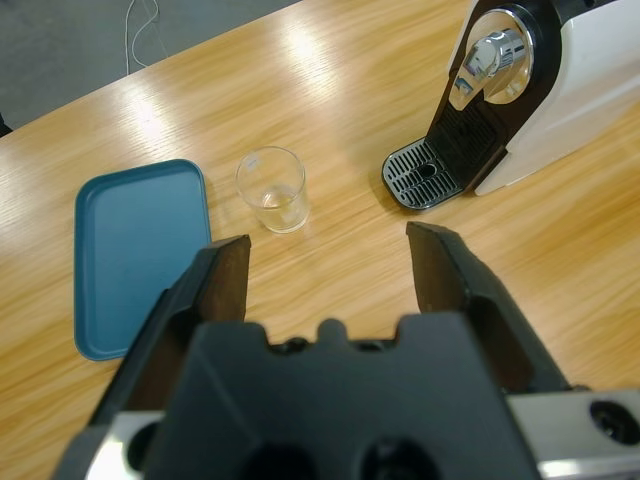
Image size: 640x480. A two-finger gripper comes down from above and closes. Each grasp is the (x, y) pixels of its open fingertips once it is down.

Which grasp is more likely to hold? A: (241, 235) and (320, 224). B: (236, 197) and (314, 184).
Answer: B

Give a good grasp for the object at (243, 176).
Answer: [[236, 200], [309, 169]]

